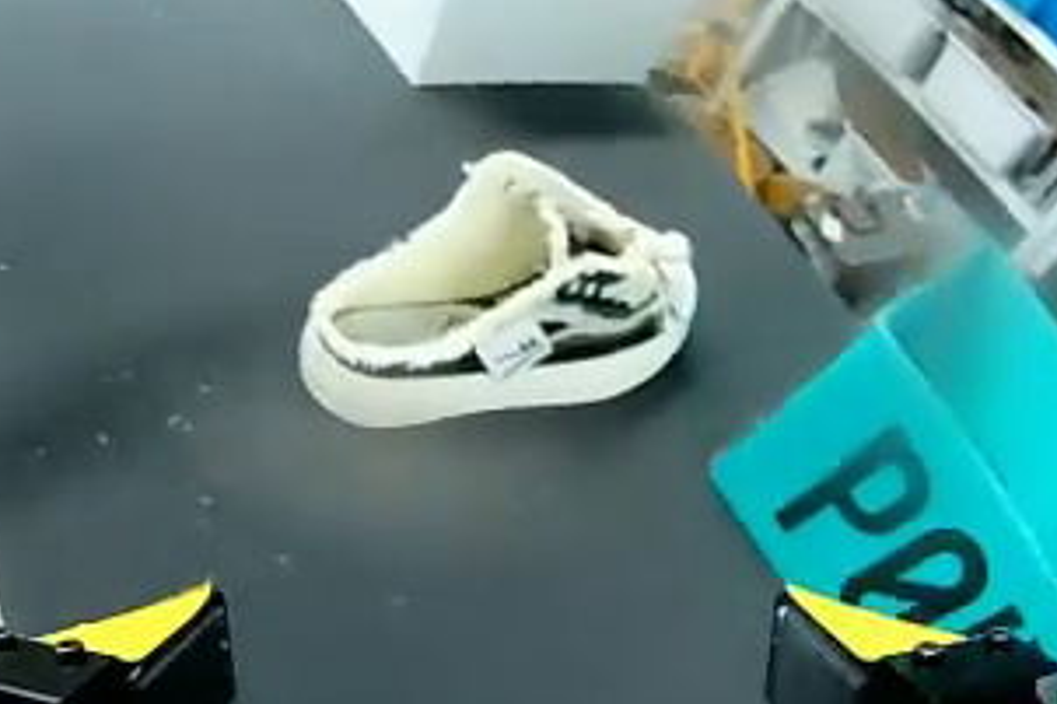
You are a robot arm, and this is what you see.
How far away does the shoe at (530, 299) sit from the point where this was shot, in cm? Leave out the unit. 35.3
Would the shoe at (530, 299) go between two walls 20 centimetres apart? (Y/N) Y
